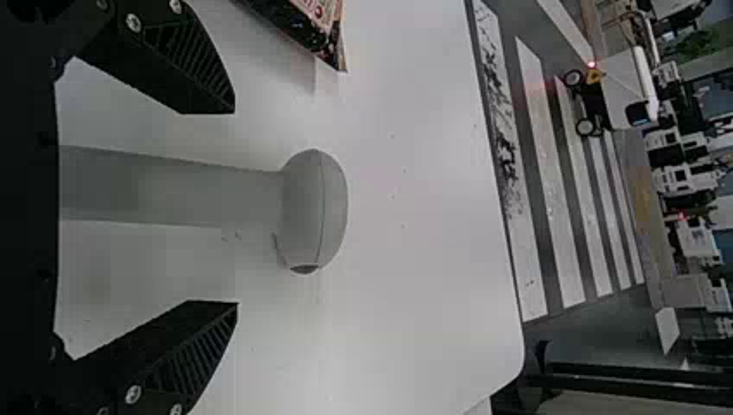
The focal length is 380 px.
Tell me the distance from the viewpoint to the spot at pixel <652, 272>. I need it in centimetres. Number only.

534.8

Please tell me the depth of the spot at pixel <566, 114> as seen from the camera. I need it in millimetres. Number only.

3839

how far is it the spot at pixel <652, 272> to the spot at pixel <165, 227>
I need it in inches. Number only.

262.6

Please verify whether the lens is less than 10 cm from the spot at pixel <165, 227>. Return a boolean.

False

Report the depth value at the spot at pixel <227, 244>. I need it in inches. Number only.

8.9

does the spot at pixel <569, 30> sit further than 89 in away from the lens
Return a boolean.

True

